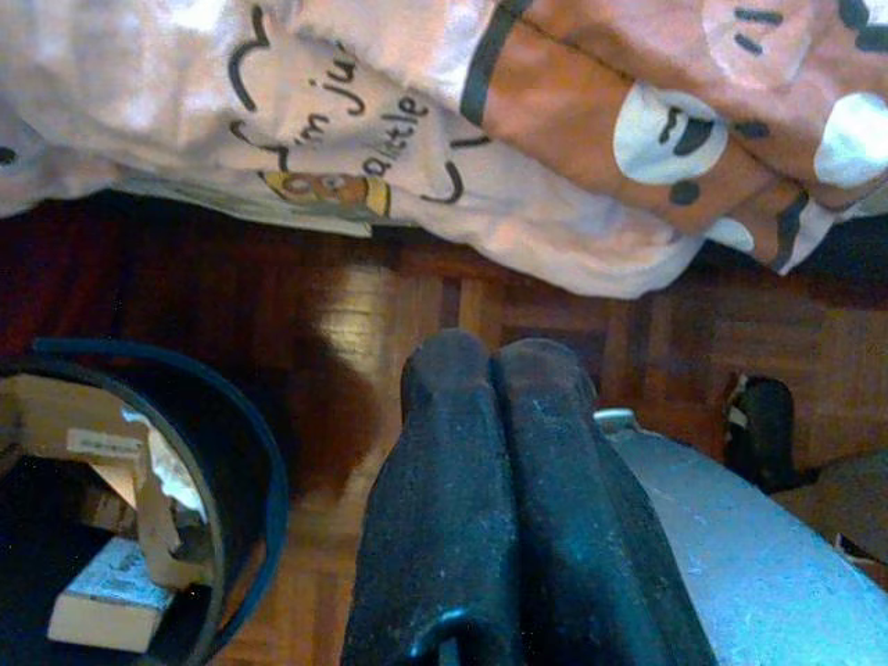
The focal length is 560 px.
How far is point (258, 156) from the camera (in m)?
0.289
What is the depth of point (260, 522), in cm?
48.8
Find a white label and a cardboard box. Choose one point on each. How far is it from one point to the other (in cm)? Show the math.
White label: at (90, 443), depth ≈ 52.4 cm
Cardboard box: at (113, 609), depth ≈ 48.1 cm
Gap across the image ≈ 14.3 cm
Depth gap = 52.4 - 48.1 = 4.3 cm
Straight-line distance = √(gap across the image² + depth gap²) = √(14.3² + 4.3²) = 14.9 cm
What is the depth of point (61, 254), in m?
0.546
